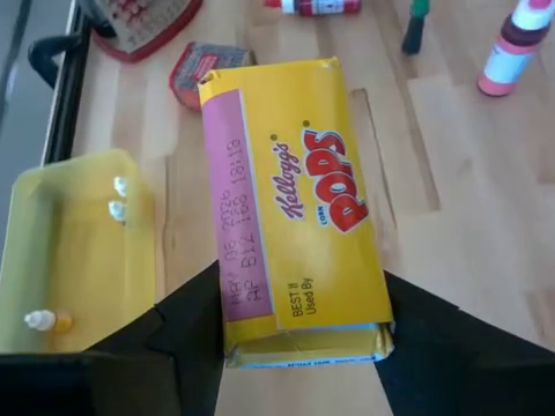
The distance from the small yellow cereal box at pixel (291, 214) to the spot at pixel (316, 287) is 0.018 m.
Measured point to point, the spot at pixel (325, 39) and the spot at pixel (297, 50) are 0.036 m apart.
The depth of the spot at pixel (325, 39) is 0.458 m.
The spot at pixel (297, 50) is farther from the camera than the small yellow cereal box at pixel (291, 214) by 0.370 m.
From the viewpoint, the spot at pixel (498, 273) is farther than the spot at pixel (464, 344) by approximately 0.262 m.
